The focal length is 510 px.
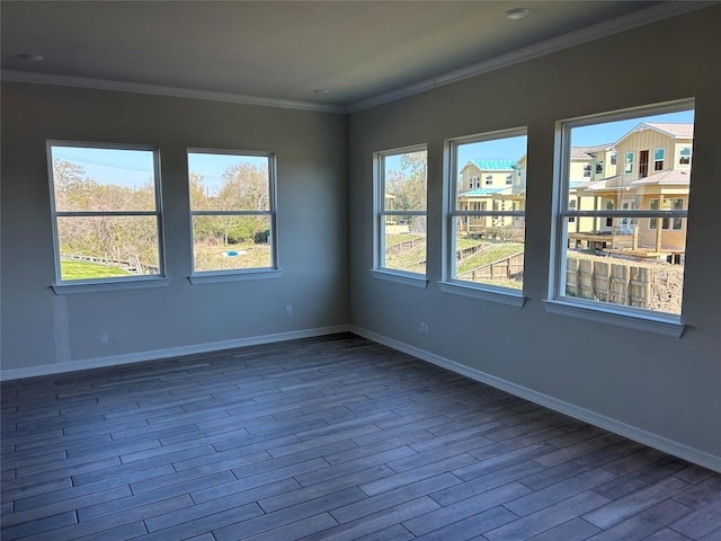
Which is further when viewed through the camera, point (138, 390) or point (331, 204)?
point (331, 204)

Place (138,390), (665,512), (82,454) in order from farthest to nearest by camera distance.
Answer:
1. (138,390)
2. (82,454)
3. (665,512)

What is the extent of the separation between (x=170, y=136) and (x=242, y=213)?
107cm

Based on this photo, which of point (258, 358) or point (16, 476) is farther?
point (258, 358)

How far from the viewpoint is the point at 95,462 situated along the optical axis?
307cm

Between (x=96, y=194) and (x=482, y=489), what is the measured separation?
169 inches

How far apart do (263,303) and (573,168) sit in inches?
140

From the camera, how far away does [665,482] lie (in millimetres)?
2789

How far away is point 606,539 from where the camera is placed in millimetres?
2328

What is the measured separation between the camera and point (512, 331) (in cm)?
415

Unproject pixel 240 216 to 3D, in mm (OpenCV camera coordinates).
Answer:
(-1330, -593, 5605)

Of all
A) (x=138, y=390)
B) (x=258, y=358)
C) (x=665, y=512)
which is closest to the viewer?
(x=665, y=512)

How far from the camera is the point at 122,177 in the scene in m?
4.96

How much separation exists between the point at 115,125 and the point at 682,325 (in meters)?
4.92

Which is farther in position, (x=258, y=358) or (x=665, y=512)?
(x=258, y=358)

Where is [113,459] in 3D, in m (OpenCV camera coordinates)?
(-1.52, 1.16, 3.12)

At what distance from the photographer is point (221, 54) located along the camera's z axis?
3846mm

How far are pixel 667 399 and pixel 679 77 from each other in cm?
194

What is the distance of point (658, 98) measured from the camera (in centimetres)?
308

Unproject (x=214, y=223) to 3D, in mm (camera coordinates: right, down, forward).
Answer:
(-1570, -503, 5441)

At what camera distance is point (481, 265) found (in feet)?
14.8

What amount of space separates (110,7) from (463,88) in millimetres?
2793

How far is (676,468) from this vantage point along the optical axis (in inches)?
116
